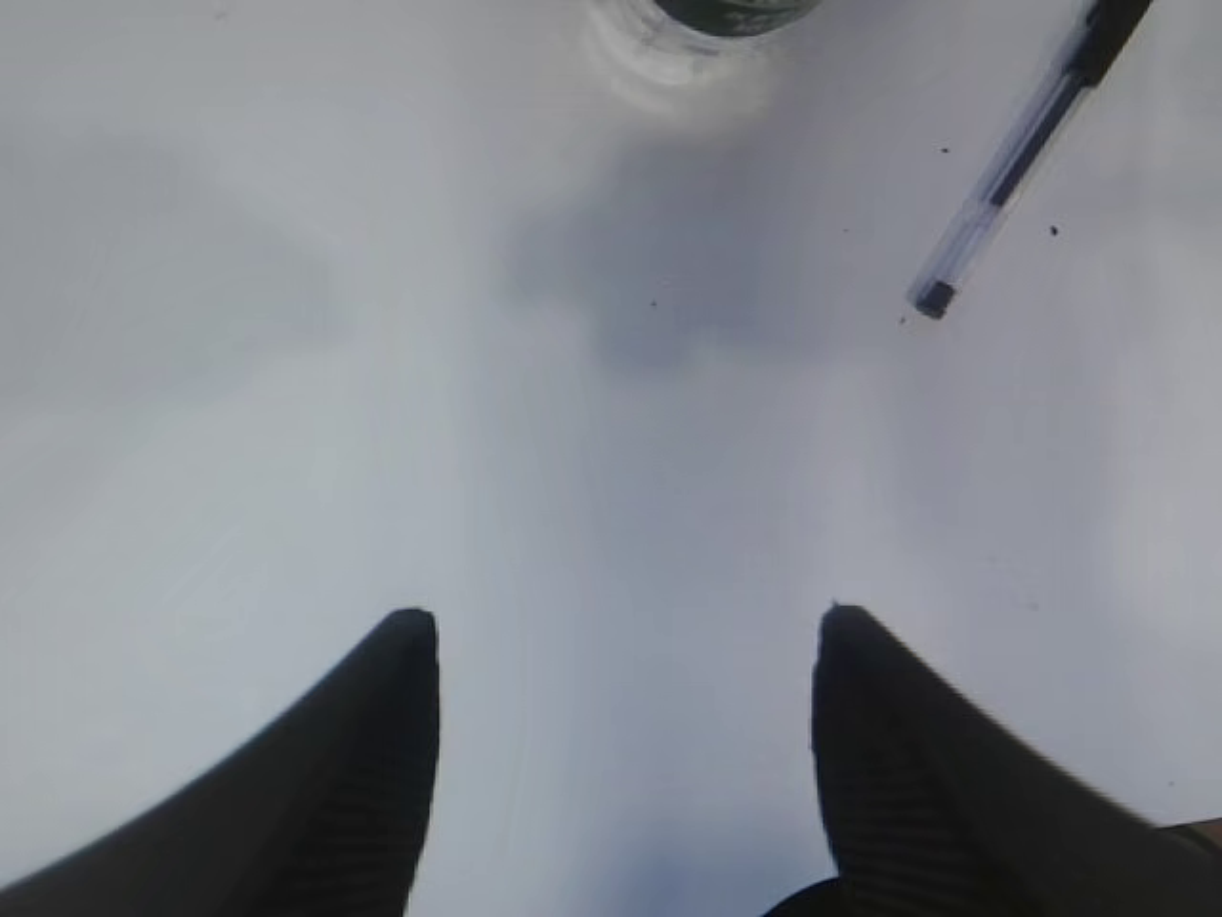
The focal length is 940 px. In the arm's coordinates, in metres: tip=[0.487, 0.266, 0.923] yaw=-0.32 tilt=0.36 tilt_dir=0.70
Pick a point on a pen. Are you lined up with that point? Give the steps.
Pen: at (1037, 125)
Spot straight below the gripper: (520, 507)
Error right in the picture: about 0.155 m
Error up in the picture: about 0.112 m
Picture right, in the arm's axes = (cos(yaw), sin(yaw)) = (cos(-0.32), sin(-0.32)) = (0.949, -0.315)
Picture up, in the arm's axes = (-sin(yaw), cos(yaw)) = (0.315, 0.949)
Move = error right * picture right + error up * picture up = 0.155 * (0.949, -0.315) + 0.112 * (0.315, 0.949) = (0.182, 0.057) m
Goal = tip + move = (0.487, 0.266) + (0.182, 0.057) = (0.669, 0.323) m
Length of the move = sqrt(0.182^2 + 0.057^2) = 0.191 m
Lined up (within 0.02 m)? 0.191 >= 0.02, so no
